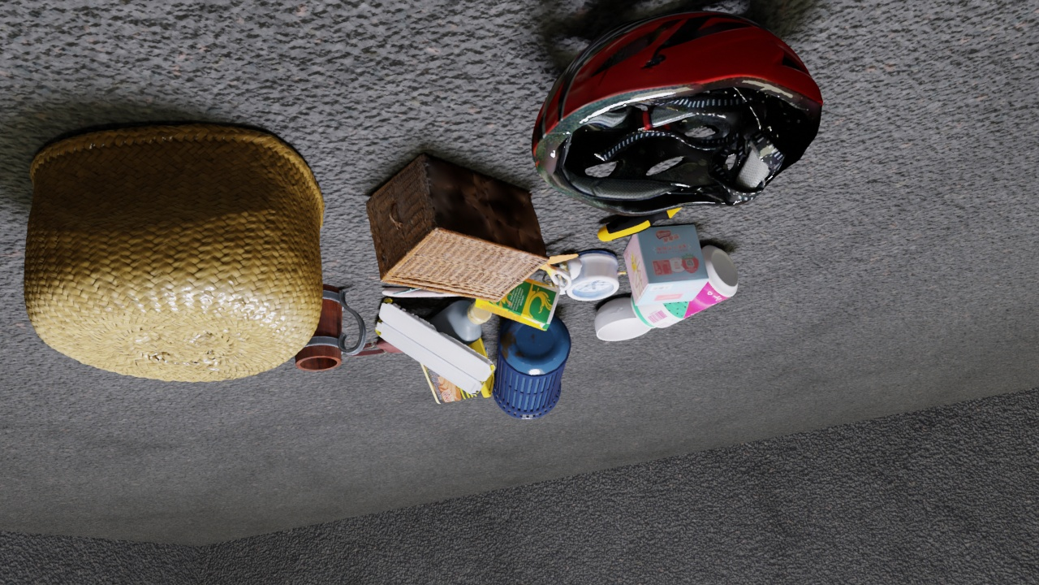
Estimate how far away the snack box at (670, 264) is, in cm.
110.6
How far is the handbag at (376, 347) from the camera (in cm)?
135.3
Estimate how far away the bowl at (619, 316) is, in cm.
133.8
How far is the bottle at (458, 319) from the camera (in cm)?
121.1
